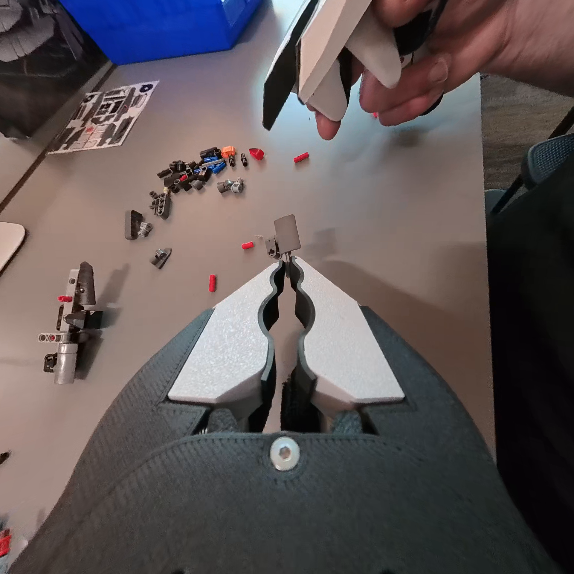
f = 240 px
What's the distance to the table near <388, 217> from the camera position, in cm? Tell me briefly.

19.6 cm, roughly.

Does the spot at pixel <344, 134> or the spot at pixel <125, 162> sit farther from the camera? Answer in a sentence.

The spot at pixel <125, 162>, it's more distant.

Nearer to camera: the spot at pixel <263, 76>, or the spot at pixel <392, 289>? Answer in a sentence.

The nearer one is the spot at pixel <392, 289>.

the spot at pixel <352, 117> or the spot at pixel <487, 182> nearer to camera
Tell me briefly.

The spot at pixel <352, 117>, I think.

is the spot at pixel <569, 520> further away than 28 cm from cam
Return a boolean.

false

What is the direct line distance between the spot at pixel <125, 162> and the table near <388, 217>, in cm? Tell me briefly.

Best guess: 33.9 cm.

